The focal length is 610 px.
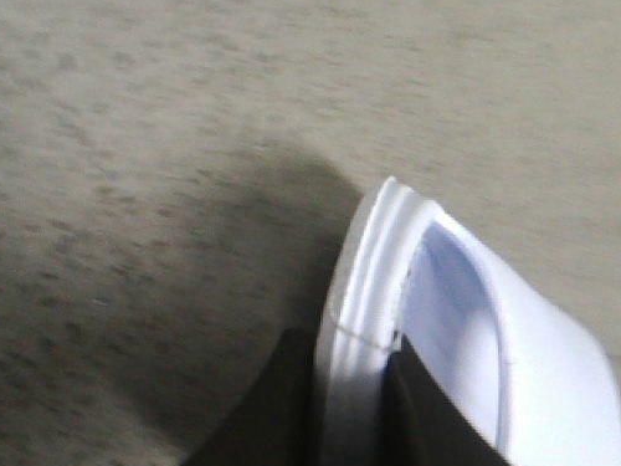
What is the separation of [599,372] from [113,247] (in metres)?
0.12

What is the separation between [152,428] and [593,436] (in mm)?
103

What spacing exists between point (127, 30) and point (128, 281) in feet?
0.19

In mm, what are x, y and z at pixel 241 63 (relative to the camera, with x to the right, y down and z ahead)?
(-19, -46, 167)

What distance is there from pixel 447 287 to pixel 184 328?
6.6 centimetres

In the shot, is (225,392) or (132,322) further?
(225,392)

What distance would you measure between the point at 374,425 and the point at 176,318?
0.08 meters

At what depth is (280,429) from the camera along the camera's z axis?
0.08m

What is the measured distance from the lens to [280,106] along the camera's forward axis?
178 millimetres

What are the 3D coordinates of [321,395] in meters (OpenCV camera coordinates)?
(0.002, 0.024, 0.094)

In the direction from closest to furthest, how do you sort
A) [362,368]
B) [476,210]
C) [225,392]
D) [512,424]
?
[362,368]
[512,424]
[225,392]
[476,210]

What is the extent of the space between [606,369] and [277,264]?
0.308 ft

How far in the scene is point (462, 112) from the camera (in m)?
0.26

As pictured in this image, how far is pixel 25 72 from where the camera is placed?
0.13 metres

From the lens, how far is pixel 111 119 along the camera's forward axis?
14.0 centimetres

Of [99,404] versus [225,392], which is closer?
[99,404]

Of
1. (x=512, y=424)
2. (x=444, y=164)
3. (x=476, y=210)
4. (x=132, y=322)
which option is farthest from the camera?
(x=476, y=210)

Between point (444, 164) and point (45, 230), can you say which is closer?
point (45, 230)

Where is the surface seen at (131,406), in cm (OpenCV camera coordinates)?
(-4.1, 4.0, 14.8)

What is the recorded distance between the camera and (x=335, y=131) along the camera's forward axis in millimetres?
198

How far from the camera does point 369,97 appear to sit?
211mm

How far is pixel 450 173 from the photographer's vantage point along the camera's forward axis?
0.26m

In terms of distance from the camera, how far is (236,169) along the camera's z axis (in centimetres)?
16.7
